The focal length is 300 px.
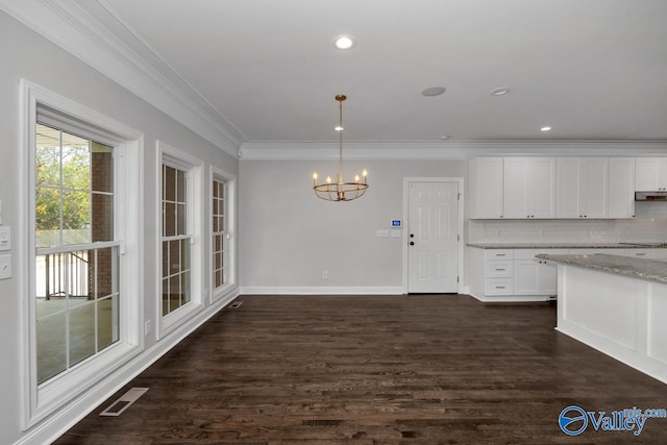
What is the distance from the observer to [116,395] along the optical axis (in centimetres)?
233

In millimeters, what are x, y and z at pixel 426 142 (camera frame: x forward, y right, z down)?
(5273, 1618, -1392)

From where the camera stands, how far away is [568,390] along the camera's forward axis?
94.4 inches

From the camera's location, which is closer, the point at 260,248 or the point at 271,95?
the point at 271,95

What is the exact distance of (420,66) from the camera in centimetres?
268

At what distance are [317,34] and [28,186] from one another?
6.64ft

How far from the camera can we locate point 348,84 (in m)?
3.03

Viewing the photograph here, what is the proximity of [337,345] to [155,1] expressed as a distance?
3.22m

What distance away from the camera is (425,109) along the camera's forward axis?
3764 mm

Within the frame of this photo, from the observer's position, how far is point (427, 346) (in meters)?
3.22

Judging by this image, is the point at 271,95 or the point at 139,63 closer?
the point at 139,63

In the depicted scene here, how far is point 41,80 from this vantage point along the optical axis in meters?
1.77

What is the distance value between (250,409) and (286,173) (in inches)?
155

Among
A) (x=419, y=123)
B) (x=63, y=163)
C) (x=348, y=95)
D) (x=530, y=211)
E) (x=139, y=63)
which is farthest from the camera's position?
(x=530, y=211)

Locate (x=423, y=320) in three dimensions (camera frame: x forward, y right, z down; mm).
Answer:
(4059, 1204, 1308)

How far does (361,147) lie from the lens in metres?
5.35

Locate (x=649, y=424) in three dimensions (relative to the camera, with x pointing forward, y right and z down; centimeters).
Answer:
(202, 210, 134)

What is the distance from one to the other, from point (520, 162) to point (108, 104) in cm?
555

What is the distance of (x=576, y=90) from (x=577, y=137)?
7.57 ft

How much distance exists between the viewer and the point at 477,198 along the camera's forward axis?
202 inches

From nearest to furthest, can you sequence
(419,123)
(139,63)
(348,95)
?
(139,63), (348,95), (419,123)

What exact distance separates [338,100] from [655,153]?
18.8ft

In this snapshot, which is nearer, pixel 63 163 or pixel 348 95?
pixel 63 163
